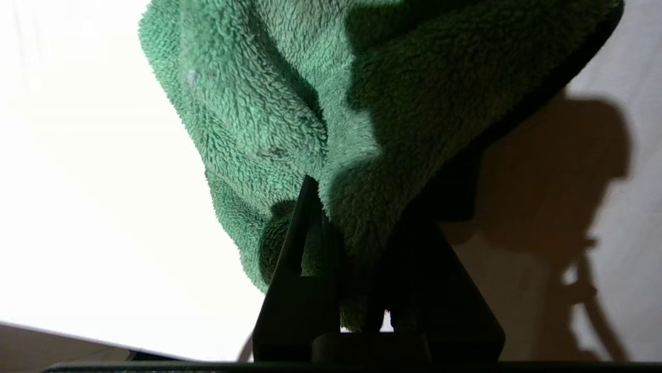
The range from the camera to the surface at (245, 299) is 0.190m.
The range from the camera to the surface at (46, 159) is 0.175m.
The distance of the surface at (245, 299) from the surface at (598, 134) is about 0.186m.
Relative to the camera, the surface at (499, 219) sits at a depth of 0.156m.
In this photo, of the surface at (198, 219) and the surface at (131, 292), the one closer to the camera is the surface at (198, 219).
Measured point to point, the surface at (604, 67) and the surface at (198, 219) are 0.187m apart.
The surface at (598, 134) sits 0.130m from the camera.
